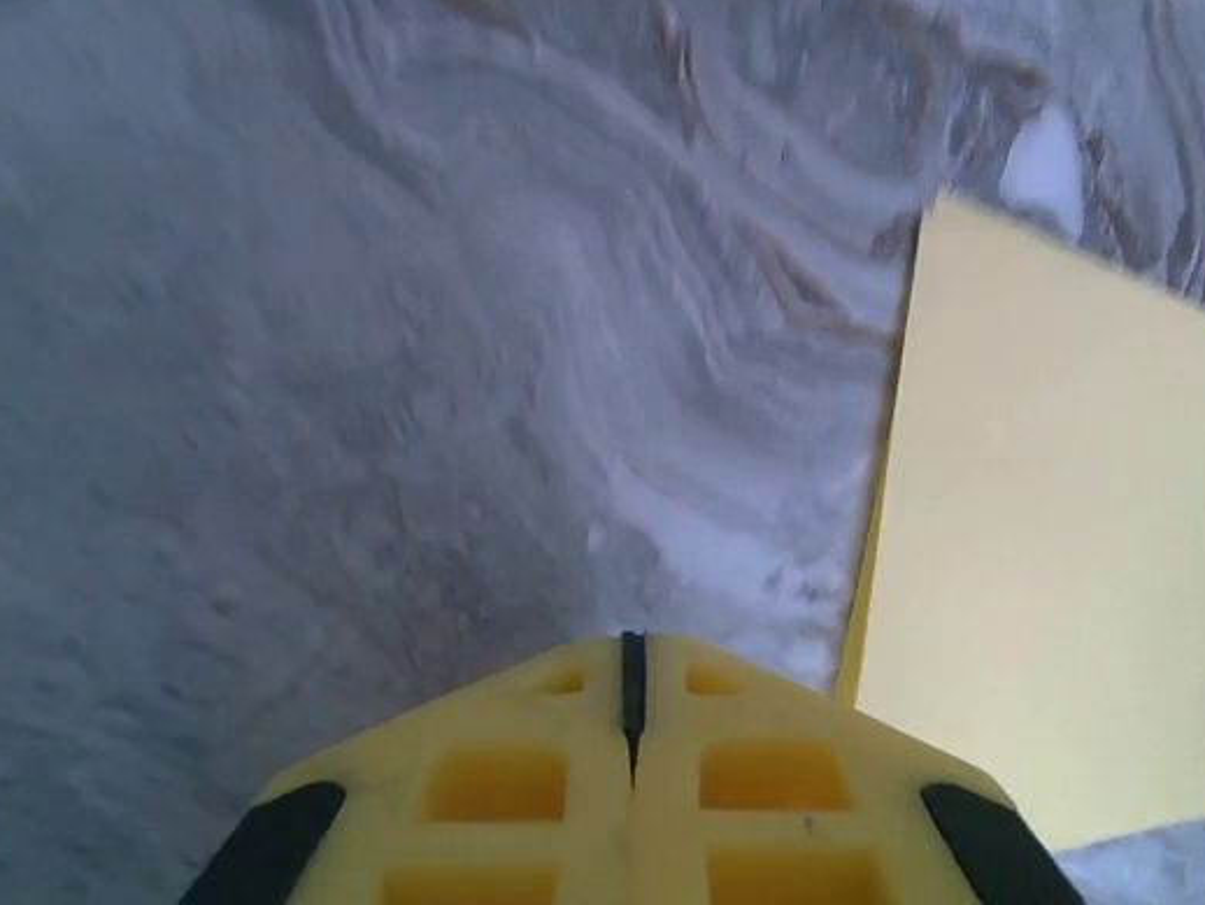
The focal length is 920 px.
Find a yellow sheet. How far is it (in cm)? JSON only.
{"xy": [1106, 601], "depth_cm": 15.5}
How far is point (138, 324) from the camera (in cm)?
7.5
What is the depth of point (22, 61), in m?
0.069
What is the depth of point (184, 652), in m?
0.079
